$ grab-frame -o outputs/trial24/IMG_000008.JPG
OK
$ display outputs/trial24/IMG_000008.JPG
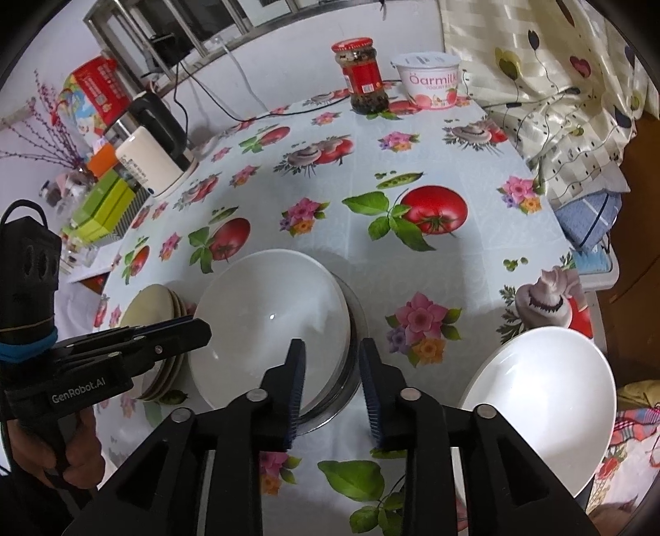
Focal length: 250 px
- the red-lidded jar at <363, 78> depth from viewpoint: 29.7 cm
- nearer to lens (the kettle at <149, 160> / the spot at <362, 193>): the spot at <362, 193>
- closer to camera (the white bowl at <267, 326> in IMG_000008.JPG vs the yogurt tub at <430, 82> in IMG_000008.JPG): the white bowl
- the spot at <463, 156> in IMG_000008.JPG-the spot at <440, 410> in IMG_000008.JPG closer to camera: the spot at <440, 410> in IMG_000008.JPG
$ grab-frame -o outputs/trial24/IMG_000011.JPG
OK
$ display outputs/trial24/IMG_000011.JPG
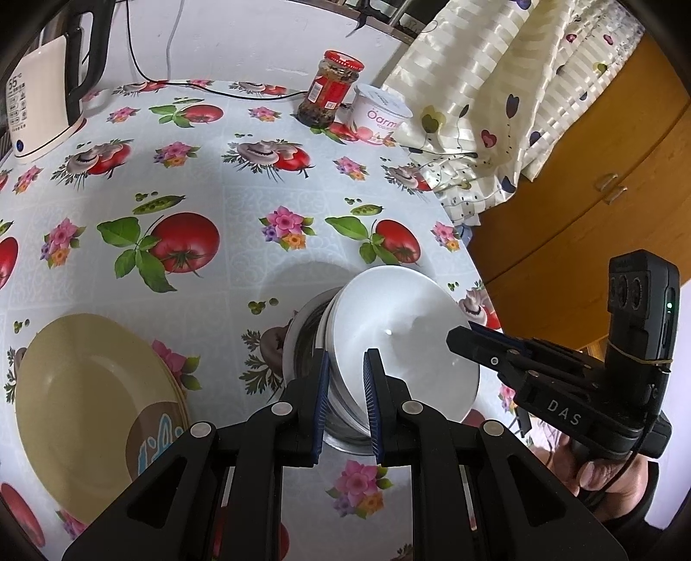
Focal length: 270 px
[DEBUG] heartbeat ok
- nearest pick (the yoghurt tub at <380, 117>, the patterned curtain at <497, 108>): the yoghurt tub
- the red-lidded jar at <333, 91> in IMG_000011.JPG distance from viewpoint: 32.5 cm
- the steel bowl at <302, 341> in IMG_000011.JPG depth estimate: 17.2 cm
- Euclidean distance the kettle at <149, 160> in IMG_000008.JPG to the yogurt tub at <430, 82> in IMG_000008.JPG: 55.2 cm
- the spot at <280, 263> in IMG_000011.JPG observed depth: 23.8 cm
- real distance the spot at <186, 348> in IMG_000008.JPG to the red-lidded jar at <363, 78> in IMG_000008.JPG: 41.4 cm
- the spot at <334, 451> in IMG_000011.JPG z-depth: 18.2 cm
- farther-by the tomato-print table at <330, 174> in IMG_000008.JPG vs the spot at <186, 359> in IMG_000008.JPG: 6.1 cm
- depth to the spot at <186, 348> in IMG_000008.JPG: 13.7 cm
